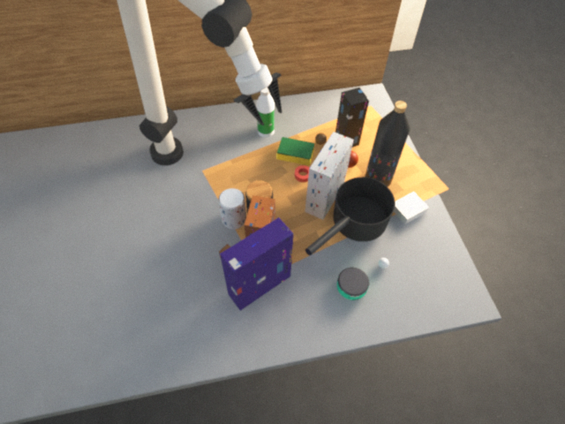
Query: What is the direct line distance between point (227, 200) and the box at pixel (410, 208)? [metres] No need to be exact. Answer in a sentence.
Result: The distance separating point (227, 200) and the box at pixel (410, 208) is roughly 0.5 m.
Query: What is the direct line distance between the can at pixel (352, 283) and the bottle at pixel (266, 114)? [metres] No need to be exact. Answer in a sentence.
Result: The distance separating the can at pixel (352, 283) and the bottle at pixel (266, 114) is roughly 0.6 m.
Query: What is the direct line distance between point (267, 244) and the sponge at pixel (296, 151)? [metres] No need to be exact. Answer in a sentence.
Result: The distance separating point (267, 244) and the sponge at pixel (296, 151) is roughly 0.5 m.
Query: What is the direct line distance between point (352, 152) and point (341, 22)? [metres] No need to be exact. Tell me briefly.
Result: The distance separating point (352, 152) and point (341, 22) is roughly 0.4 m.
